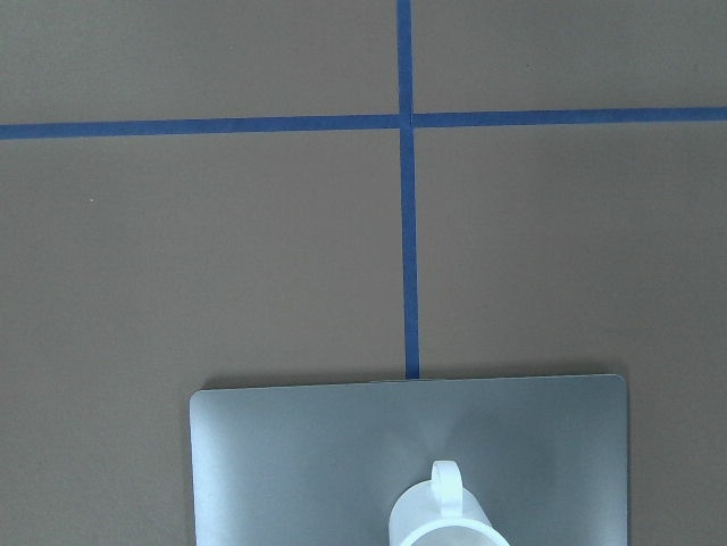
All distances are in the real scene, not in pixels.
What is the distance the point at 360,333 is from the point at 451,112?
168 mm

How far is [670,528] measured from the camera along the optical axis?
0.383 m

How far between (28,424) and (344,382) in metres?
0.226

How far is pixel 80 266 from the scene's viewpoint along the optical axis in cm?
36.9

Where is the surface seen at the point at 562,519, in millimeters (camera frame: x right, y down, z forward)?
(140, 172, 371)

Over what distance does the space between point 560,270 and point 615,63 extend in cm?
15.0

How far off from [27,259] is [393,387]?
271mm

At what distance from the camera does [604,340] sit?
377mm

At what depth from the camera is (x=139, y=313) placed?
37.2 cm

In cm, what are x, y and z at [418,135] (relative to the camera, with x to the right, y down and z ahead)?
(3.9, -9.8, 36.9)

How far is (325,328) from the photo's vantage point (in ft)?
1.229

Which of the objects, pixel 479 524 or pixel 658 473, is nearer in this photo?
pixel 479 524

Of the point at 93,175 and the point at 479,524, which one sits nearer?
the point at 479,524

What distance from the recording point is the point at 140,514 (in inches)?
14.84

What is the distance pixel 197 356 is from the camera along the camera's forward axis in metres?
0.374

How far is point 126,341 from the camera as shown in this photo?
372 mm

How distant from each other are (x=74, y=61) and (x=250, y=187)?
0.487 feet

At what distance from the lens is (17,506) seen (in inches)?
14.76

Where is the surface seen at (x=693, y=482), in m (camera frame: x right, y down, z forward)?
(0.240, 0.151, 0.382)

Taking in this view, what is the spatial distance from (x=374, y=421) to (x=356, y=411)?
15 millimetres

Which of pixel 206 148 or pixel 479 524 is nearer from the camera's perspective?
pixel 479 524
